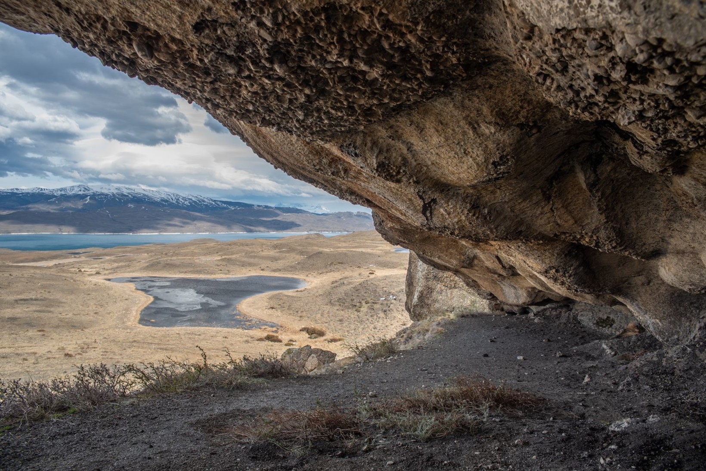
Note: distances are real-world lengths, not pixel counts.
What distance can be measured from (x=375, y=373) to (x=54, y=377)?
10.7 meters

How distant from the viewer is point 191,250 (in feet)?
216

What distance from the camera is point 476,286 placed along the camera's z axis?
1225 centimetres

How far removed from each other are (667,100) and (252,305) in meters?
28.5

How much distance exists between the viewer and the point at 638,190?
15.7ft

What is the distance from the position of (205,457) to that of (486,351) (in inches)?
280

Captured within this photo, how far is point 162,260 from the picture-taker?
175 ft

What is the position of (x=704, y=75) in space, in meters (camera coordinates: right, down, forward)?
(1.74, -0.80, 1.99)

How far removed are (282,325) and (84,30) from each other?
2083cm

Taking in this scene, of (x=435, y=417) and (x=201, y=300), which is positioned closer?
(x=435, y=417)

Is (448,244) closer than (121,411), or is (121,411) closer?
(121,411)

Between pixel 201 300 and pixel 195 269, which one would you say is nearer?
pixel 201 300

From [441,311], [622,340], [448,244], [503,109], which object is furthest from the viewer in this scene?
[441,311]

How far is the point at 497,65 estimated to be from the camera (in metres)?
3.25

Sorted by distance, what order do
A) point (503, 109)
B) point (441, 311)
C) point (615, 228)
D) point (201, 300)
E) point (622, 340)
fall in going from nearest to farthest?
1. point (503, 109)
2. point (615, 228)
3. point (622, 340)
4. point (441, 311)
5. point (201, 300)

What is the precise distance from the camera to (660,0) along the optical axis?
1.70 meters

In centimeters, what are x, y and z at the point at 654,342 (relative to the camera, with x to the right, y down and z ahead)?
(567, 201, 753)

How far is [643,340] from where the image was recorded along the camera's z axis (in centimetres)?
769

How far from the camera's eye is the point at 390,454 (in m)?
4.05

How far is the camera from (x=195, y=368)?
26.8 ft

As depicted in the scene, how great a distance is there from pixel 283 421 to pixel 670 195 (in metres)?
5.22

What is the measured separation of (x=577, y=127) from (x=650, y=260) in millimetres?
3110

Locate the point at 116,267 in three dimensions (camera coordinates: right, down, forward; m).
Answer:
(-30.52, 4.17, 51.81)
